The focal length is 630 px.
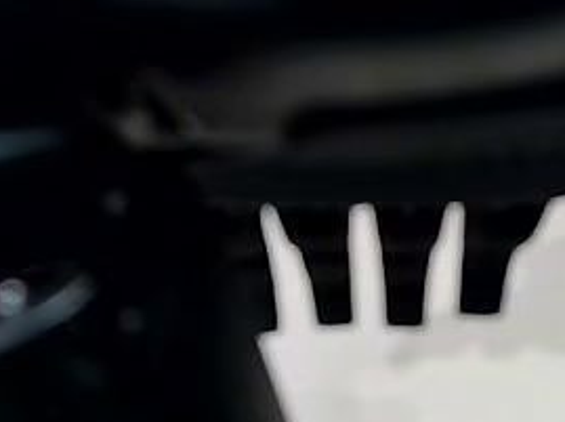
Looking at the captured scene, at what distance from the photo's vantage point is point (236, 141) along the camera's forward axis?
0.212 ft

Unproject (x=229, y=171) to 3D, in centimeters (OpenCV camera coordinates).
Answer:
(-0.5, -0.4, 7.0)

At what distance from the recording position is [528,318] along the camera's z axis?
0.932ft

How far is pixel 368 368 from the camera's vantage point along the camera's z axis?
1.035 feet

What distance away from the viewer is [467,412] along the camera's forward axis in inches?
10.80

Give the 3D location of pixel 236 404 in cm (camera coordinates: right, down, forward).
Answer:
(-0.6, 2.3, 7.4)

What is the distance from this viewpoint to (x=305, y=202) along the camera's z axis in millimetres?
78

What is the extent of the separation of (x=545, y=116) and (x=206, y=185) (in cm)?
3.6

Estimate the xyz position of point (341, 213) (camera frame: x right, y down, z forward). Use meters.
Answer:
(0.012, 0.000, 0.130)

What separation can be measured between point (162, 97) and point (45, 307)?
0.02 m

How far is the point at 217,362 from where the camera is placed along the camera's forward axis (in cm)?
7.1

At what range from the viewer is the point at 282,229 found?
0.13 metres

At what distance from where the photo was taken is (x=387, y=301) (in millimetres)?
158

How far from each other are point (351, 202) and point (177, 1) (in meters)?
0.03

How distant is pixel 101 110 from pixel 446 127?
3.1cm

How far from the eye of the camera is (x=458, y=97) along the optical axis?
0.184 ft
